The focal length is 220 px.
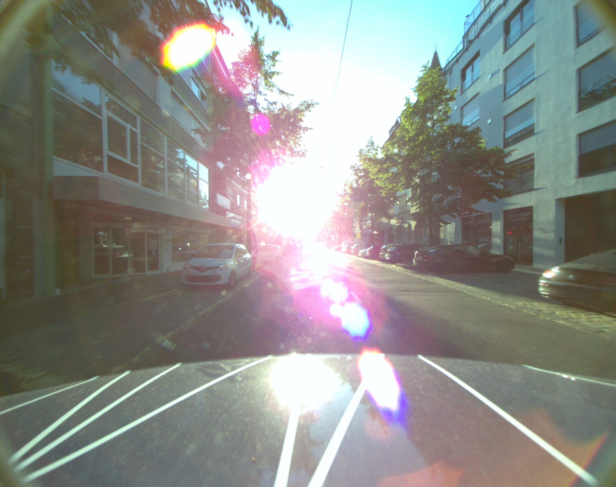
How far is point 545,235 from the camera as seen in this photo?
11.3 meters

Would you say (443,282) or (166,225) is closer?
(443,282)

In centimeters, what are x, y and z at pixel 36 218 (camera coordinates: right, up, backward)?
(-682, 67, -541)

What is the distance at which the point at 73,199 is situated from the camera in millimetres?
5466

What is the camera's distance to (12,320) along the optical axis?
173 inches

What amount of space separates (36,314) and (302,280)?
7529 millimetres

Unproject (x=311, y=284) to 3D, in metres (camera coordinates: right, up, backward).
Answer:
(0.10, -1.54, -8.61)

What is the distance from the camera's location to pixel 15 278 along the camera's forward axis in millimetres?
5031

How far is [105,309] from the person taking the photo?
209 inches

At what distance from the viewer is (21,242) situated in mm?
5146

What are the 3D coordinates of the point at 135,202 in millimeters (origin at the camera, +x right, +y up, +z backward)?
(-5432, 1342, -6779)

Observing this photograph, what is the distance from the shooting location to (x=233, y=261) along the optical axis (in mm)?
7857

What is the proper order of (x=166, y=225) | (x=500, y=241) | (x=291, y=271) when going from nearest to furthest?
(x=166, y=225)
(x=291, y=271)
(x=500, y=241)

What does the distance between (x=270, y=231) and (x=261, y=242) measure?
8.18 meters

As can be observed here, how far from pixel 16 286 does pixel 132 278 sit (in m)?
4.54

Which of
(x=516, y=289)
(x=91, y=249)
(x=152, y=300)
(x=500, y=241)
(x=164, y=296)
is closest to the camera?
(x=152, y=300)

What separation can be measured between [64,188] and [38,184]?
25.5 inches

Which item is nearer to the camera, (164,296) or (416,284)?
(164,296)

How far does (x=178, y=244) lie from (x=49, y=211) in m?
9.82

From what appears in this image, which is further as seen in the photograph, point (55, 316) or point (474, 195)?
point (474, 195)

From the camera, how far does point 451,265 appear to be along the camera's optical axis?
10160 millimetres

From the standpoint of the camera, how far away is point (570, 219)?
1054 cm

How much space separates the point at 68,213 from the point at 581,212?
21.5 metres
